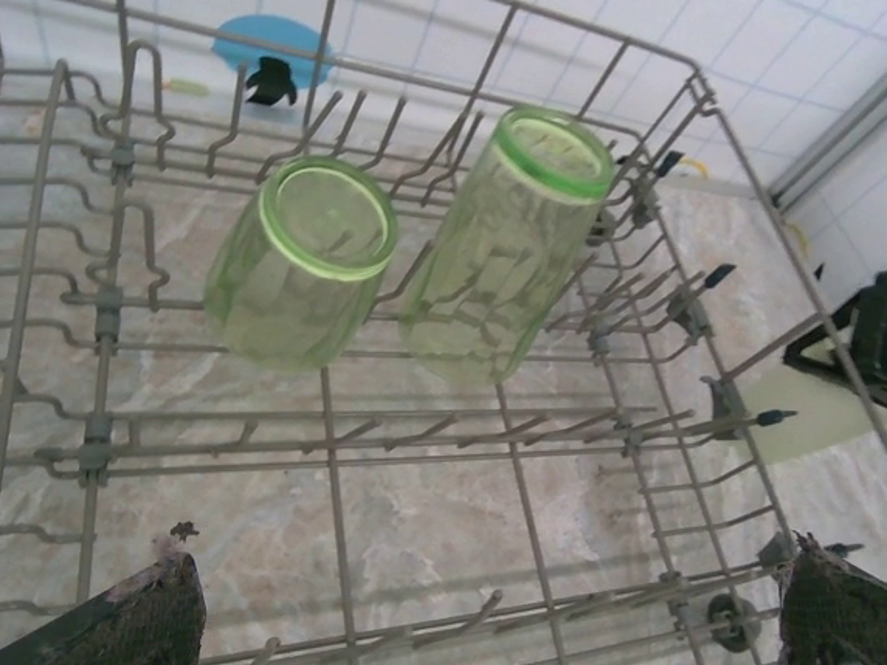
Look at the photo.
Operator: If the gripper moves right in the camera's view, relative to the translucent green tumbler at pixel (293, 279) is it heading away from it or toward it?
(A) toward it
(B) away from it
Robot: B
Operator: When laying out callouts, which side of the translucent green tumbler, left or right, is farther from the gripper?
(A) right
(B) left
Robot: B
